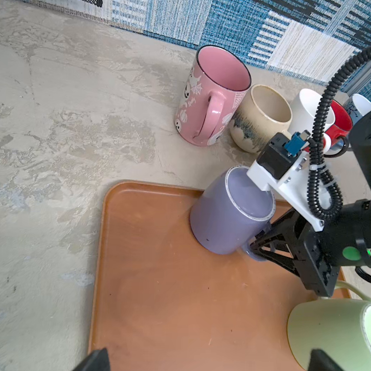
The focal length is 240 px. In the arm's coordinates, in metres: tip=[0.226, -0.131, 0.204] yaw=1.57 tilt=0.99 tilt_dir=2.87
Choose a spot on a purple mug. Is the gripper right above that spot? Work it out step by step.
Purple mug: at (224, 220)
Spot straight below the gripper: (137, 338)
Error right in the picture ≈ 0.076 m
Error up in the picture ≈ 0.115 m
Picture right, in the arm's axes = (cos(yaw), sin(yaw)) = (cos(1.57), sin(1.57)) = (0.001, 1.000)
Picture up, in the arm's axes = (-sin(yaw), cos(yaw)) = (-1.000, 0.001)
Move = error right * picture right + error up * picture up = 0.076 * (0.001, 1.000) + 0.115 * (-1.000, 0.001) = (-0.115, 0.076) m
Target = tip + move = (0.226, -0.131) + (-0.115, 0.076) = (0.111, -0.055) m
Length of the move = sqrt((-0.115)^2 + 0.076^2) = 0.138 m
Lined up (within 0.02 m)? 0.138 >= 0.02, so no
